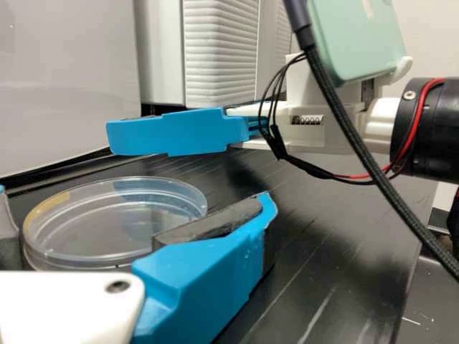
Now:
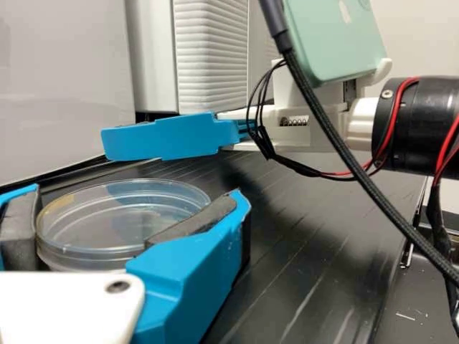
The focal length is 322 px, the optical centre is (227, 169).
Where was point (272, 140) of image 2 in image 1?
[284, 139]
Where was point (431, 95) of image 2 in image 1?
[457, 98]
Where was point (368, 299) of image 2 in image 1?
[385, 312]
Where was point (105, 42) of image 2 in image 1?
[112, 31]
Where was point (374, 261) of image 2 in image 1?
[390, 271]
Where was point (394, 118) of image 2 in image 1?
[416, 121]
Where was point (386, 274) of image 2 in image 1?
[403, 285]
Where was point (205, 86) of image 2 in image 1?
[213, 79]
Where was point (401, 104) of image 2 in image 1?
[424, 107]
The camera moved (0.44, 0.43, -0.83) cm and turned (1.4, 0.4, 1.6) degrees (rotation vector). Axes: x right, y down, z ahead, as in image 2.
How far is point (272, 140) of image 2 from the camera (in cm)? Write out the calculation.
Match in image 1: (284, 139)
Lens distortion: small
Corrected for the turn = (284, 139) rotated by (-1.4, -0.4, -1.6) degrees = (281, 145)
Parallax in x = 281 − 272 = 9 px, too small to triangulate
Depth by eye ≈ 23.2 cm
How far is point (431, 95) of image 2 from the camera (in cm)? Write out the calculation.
Match in image 1: (457, 98)
Lens distortion: small
Corrected for the turn = (457, 98) rotated by (-1.4, -0.4, -1.6) degrees = (450, 100)
Parallax in x = 450 − 431 = 19 px
Pixels from centre = 450 − 227 = 223 px
Depth = (focal length × move right − pixels from centre × move ahead) / parallax = (322 × 0.44 − 223 × (-0.83)) / 19 = (141.68 − (-185.09)) / 19 = 326.77 / 19 = 17.2 cm
